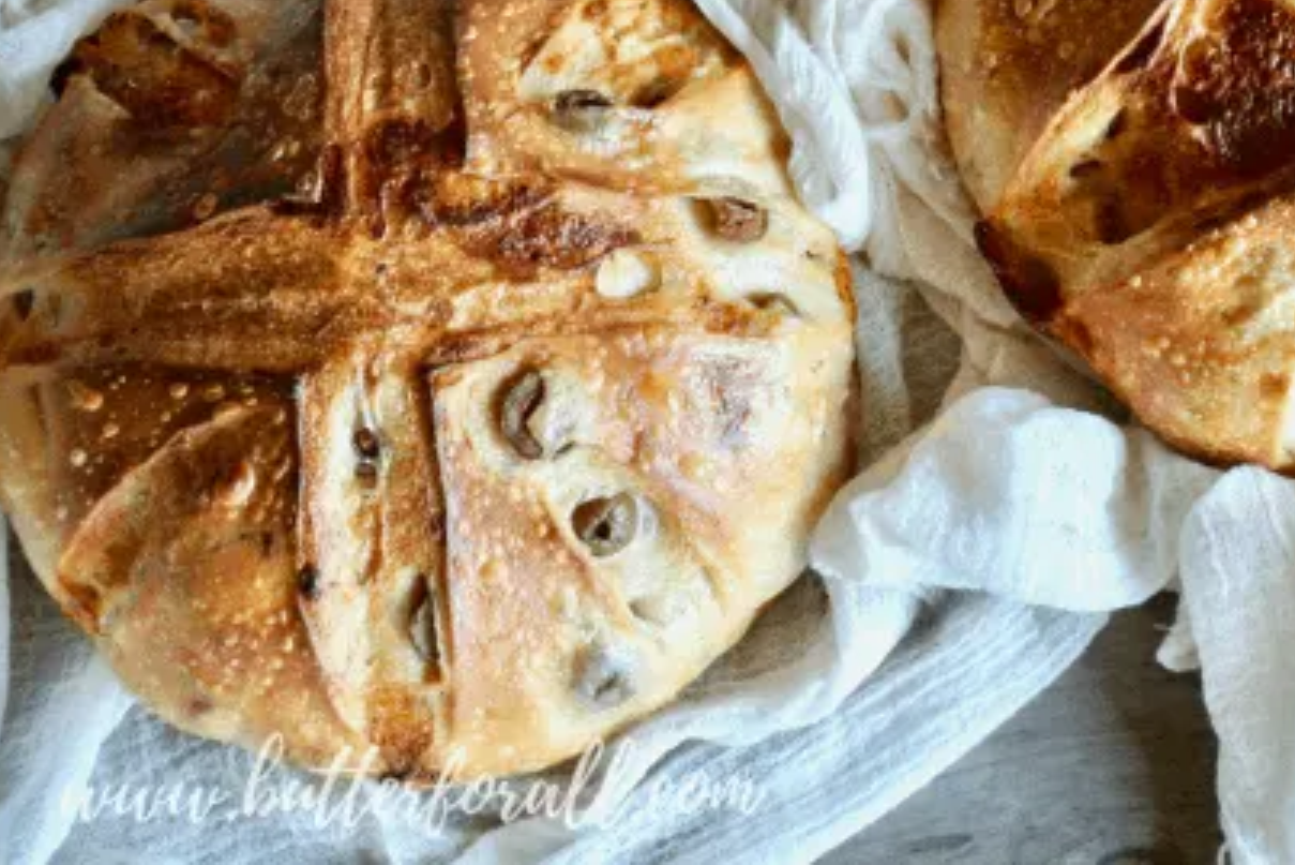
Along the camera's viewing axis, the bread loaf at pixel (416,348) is 27.8in out.
